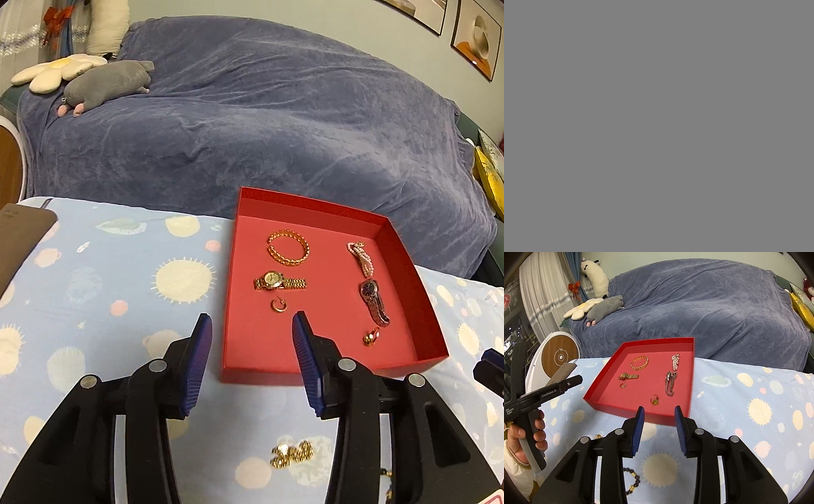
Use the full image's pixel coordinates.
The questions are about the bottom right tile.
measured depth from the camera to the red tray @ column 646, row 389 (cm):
29
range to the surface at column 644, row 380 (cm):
31
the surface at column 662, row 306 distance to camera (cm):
81
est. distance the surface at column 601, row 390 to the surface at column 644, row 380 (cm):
12
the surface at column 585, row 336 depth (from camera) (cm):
97
